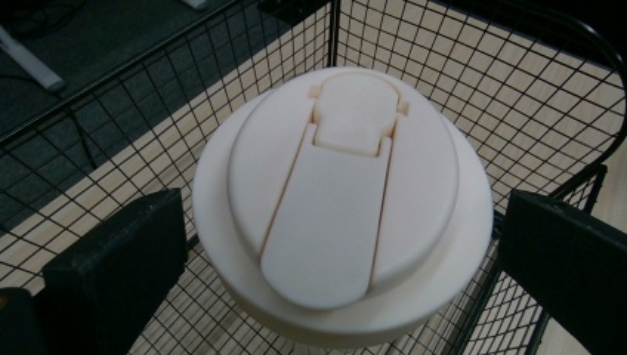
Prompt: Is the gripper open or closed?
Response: The gripper is open.

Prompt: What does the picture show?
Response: A round white object with a flip-style tab on top sits in or over a black wire basket, between two dark gripper fingers.

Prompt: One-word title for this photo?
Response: Container

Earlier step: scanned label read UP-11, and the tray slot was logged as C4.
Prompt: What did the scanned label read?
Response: UP-11

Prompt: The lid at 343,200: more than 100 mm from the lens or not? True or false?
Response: False

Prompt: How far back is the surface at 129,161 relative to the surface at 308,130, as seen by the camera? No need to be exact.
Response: 231 mm

